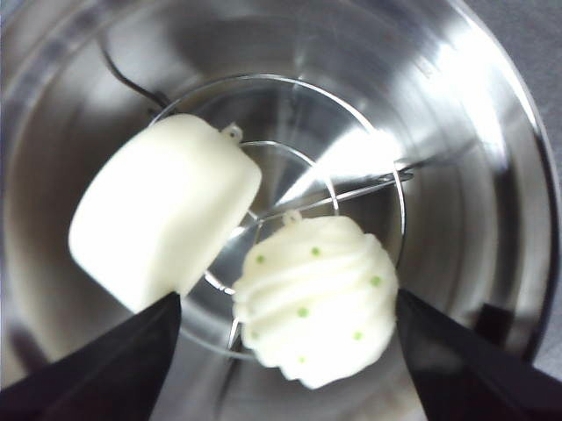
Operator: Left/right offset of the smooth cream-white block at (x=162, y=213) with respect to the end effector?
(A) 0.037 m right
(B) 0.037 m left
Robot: (B) 0.037 m left
